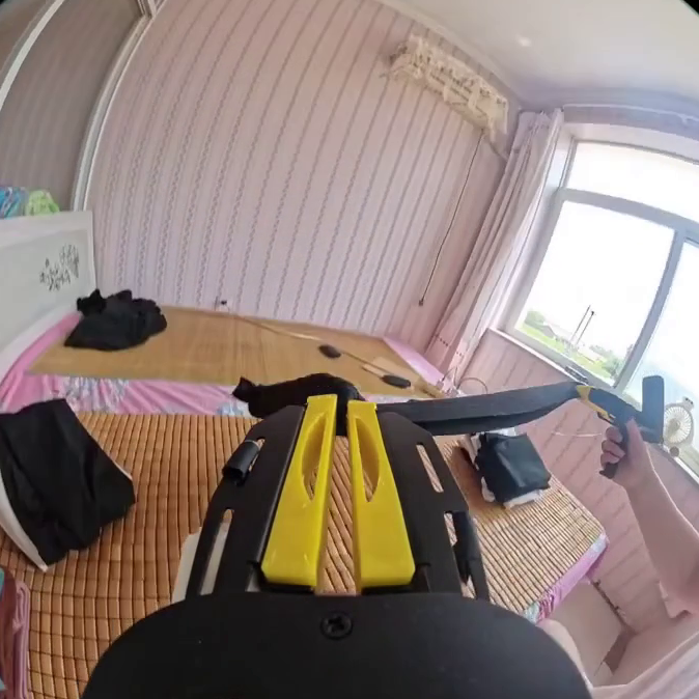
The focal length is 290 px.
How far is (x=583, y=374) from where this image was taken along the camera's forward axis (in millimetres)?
1611

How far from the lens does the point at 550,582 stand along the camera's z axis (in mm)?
550

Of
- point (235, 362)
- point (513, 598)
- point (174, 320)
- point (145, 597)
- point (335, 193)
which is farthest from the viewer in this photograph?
point (335, 193)

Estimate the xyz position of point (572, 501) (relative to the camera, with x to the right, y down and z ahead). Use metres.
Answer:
(1.019, 0.640, 0.960)

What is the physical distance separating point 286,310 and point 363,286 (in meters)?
0.606

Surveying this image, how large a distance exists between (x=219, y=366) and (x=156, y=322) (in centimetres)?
54.1

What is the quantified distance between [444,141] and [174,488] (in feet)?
9.126

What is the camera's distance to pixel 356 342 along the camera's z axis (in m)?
2.037

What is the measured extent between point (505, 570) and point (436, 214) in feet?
7.864

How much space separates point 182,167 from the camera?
1468 mm

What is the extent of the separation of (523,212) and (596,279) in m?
0.805

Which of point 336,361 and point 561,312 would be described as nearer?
point 336,361

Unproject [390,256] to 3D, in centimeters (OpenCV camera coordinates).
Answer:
(31.3, -72.4, 222.0)

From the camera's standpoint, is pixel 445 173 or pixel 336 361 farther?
pixel 445 173

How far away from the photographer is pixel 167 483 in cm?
57.3

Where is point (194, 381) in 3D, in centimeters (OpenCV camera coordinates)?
(-59.6, 10.6, 102.8)

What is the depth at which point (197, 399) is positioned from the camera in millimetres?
926

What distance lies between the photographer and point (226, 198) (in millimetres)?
1653

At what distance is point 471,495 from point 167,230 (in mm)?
2117

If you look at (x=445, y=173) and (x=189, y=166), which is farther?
(x=445, y=173)

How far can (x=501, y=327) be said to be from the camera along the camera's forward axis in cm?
229.4

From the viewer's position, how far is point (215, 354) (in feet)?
4.212

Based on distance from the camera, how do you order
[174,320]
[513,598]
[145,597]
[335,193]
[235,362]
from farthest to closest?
[335,193], [174,320], [235,362], [513,598], [145,597]
